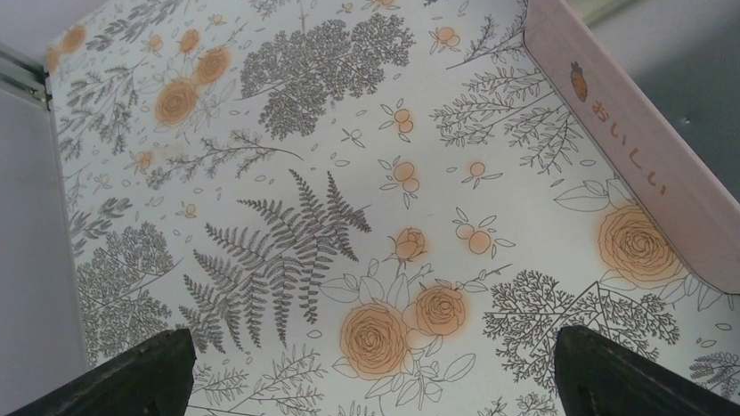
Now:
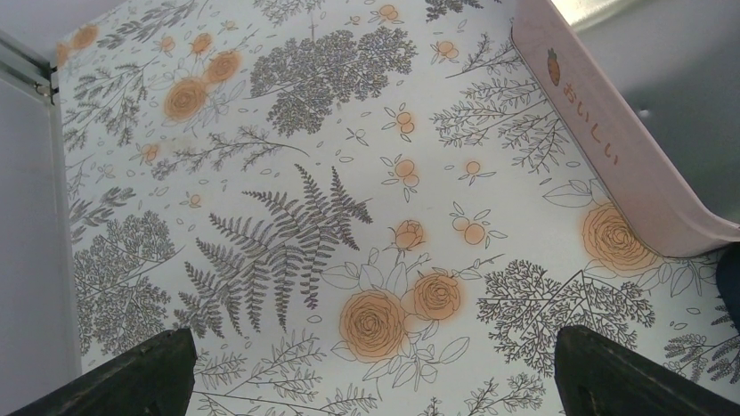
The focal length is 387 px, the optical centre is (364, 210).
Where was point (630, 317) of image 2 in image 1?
[652, 333]
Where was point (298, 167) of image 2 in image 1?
[293, 172]
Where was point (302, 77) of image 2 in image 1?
[293, 74]
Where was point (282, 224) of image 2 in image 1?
[279, 235]
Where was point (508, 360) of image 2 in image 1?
[517, 378]
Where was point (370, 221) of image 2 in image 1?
[369, 230]
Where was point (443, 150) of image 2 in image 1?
[444, 151]
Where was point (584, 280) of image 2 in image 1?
[600, 292]
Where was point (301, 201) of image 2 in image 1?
[297, 210]
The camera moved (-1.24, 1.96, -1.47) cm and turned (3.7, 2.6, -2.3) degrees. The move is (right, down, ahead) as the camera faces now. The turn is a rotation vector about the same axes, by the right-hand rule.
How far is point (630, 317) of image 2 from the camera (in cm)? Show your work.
Match in image 1: (652, 333)
Lens distortion: small
Corrected for the turn = (652, 333) rotated by (-3.7, -2.6, 2.3) degrees = (626, 368)
Shift in y = 368 − 317 = 51 px
Pixels from centre = 368 − 210 = 158 px
Depth = (focal length × move down − pixels from centre × move ahead) / shift = (387 × 1.96 − 158 × (-1.47)) / 51 = (758.52 − (-232.26)) / 51 = 990.78 / 51 = 19.4 cm
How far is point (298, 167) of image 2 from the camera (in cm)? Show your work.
Match in image 1: (293, 172)
Lens distortion: small
Corrected for the turn = (293, 172) rotated by (-3.7, -2.6, 2.3) degrees = (276, 194)
Shift in y = 194 − 167 = 27 px
Pixels from centre = 194 − 210 = -16 px
Depth = (focal length × move down − pixels from centre × move ahead) / shift = (387 × 1.96 − (-16) × (-1.47)) / 27 = (758.52 − 23.52) / 27 = 735 / 27 = 27.2 cm
